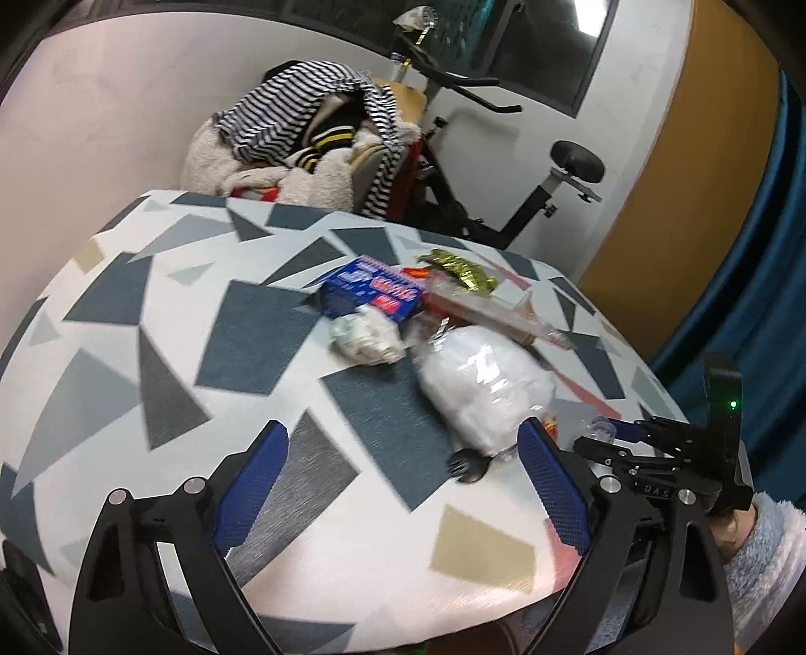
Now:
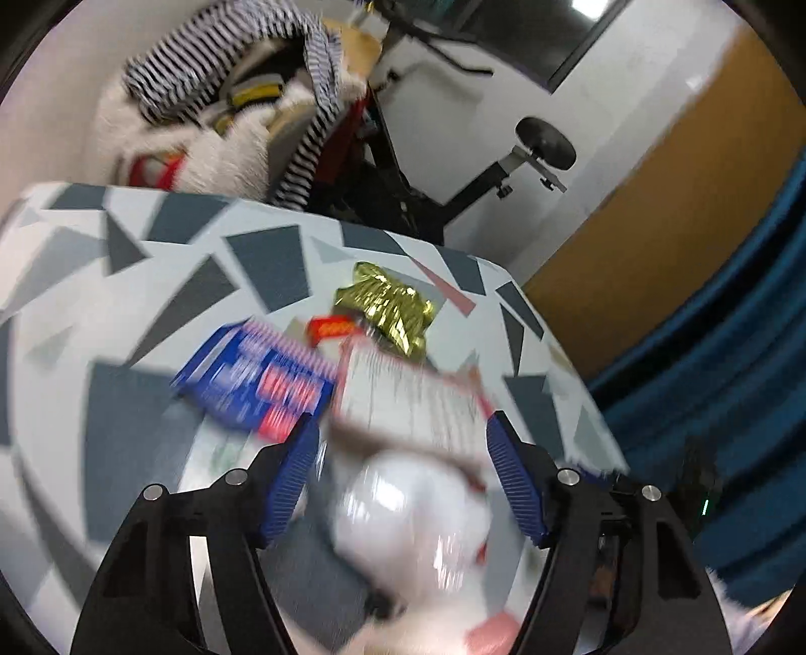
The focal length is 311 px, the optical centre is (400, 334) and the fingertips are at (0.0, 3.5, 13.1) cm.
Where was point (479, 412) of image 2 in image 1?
[535, 324]
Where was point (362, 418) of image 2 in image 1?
[445, 296]
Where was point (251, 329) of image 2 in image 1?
[363, 259]
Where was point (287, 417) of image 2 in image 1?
[392, 300]
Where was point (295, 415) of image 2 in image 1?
[397, 299]
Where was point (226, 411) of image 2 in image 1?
[349, 290]
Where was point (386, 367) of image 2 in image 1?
[462, 291]
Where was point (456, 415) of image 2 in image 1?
[517, 318]
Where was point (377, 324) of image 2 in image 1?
[452, 271]
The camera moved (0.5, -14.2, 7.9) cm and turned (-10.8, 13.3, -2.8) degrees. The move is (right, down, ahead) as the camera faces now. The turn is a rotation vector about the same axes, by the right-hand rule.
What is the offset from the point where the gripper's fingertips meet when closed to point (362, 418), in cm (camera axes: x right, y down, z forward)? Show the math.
Same point in image 1: (445, 296)
Lens distortion: small
Without the rotation = (445, 296) rotated by (10.8, -13.3, 2.8) degrees = (376, 235)
Parallax in y = 235 - 418 = -183 px
Pixels from centre = 235 - 334 = -99 px
Depth = (focal length * move down - pixels from centre * move ahead) / parallax = (311 * (-14.2) - (-99) * 7.9) / (-183) = (-4416.2 - (-782.1)) / (-183) = -3634.1 / (-183) = 19.9 cm
Right of the camera = (x - centre x) * depth / focal length = (362 - 400) * 19.9 / 311 = -2.4 cm
Down from the camera = (y - centre y) * depth / focal length = (418 - 334) * 19.9 / 311 = 5.4 cm
Offset = (right, down, depth) - fingertips = (-2.4, 5.4, 19.9) - (0.0, 3.5, 13.1) = (-2.4, 1.9, 6.8) cm
If I closed now, would that point be between the fingertips? no
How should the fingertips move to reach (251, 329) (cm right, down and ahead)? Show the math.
Same point in image 1: (363, 259)
Lens distortion: small
Without the rotation = (363, 259) rotated by (10.8, -13.3, 2.8) degrees = (286, 182)
Parallax in y = 182 - 329 = -147 px
Pixels from centre = 182 - 334 = -152 px
Depth = (focal length * move down - pixels from centre * move ahead) / parallax = (311 * (-14.2) - (-152) * 7.9) / (-147) = (-4416.2 - (-1200.8)) / (-147) = -3215.4 / (-147) = 21.9 cm
Right of the camera ~ -11.5 cm
Down from the camera ~ -0.4 cm
Offset = (right, down, depth) - fingertips = (-11.5, -0.4, 21.9) - (0.0, 3.5, 13.1) = (-11.5, -3.9, 8.8) cm
If I closed now, would that point be between the fingertips? no
